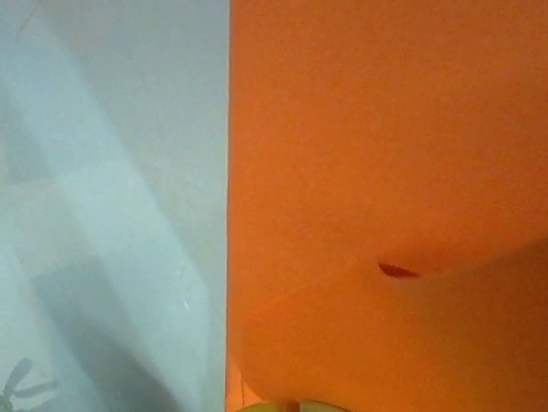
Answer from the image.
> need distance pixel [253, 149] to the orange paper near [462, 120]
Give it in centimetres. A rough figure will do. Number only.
3
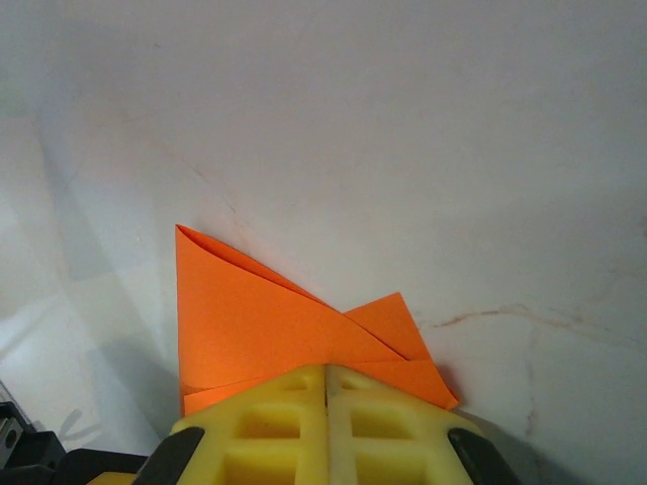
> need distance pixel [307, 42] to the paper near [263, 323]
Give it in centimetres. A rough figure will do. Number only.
7
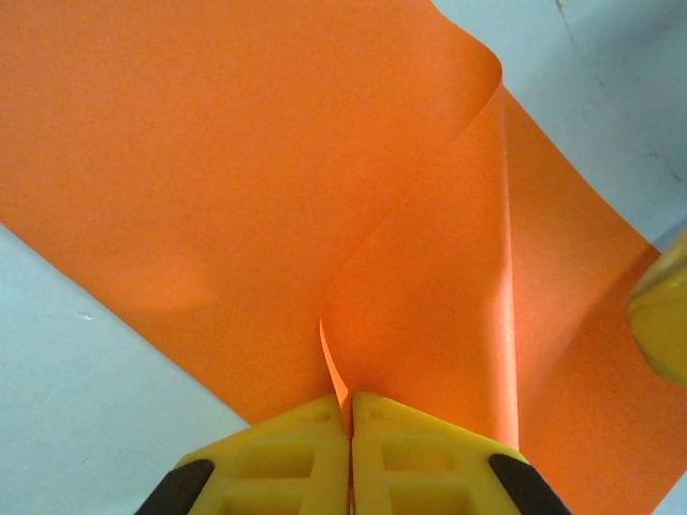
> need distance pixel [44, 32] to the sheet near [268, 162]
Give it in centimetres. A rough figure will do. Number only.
5
